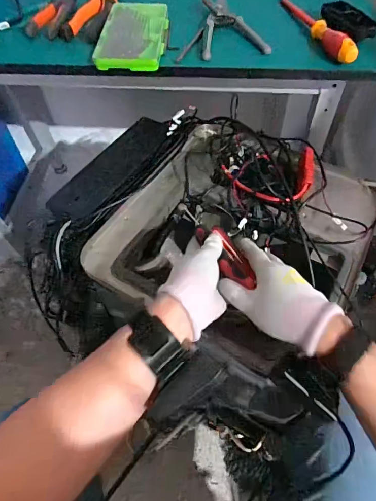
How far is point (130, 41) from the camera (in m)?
0.56
